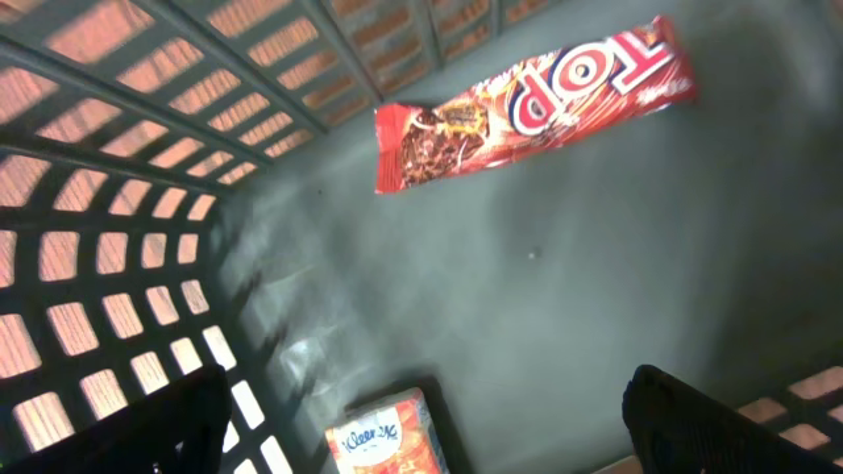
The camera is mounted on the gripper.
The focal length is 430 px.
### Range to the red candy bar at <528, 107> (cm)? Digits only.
22.6

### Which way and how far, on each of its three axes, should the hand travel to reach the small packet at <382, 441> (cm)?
2.1 left, 12.4 down, 8.3 forward

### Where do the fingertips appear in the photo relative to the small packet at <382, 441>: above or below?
above

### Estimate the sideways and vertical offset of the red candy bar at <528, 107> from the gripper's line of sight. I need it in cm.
5.6 right, 3.4 up

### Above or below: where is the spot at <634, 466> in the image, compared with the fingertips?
below

